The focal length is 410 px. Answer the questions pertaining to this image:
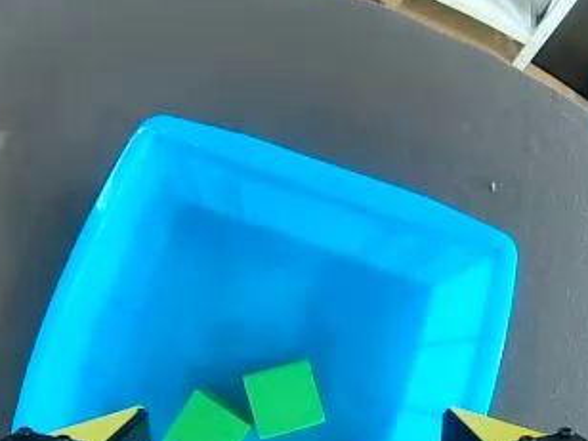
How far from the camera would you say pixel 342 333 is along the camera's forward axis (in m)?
0.197

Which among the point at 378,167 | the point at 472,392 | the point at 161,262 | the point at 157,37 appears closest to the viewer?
the point at 472,392

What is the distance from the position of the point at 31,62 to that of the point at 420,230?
325 mm

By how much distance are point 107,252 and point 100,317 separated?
3.6 cm

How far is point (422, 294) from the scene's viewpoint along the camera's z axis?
0.671 ft

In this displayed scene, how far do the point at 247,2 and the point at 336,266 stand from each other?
0.738 ft

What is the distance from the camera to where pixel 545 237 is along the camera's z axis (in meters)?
0.231

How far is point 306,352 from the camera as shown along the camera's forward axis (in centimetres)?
19.3

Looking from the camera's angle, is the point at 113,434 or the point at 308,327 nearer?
the point at 113,434

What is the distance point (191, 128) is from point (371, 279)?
4.61 inches

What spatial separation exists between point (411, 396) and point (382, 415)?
18mm

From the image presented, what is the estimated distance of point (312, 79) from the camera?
10.32 inches

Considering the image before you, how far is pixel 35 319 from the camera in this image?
19.6cm

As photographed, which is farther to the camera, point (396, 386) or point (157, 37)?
point (157, 37)

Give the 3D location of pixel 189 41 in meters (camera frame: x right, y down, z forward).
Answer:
(-0.077, -0.135, 0.273)

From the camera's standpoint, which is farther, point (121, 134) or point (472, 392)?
point (121, 134)

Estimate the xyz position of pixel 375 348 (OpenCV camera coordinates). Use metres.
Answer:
(0.041, 0.065, 0.195)

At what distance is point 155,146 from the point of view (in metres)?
0.164

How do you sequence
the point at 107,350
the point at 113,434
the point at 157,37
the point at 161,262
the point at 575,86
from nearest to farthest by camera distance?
the point at 113,434
the point at 107,350
the point at 161,262
the point at 157,37
the point at 575,86

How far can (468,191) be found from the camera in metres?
0.238

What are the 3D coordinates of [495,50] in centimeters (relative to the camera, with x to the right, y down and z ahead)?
(73.5, -66.3, 128.7)

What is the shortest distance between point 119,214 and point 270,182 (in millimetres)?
64

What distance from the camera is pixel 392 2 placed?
130.4cm
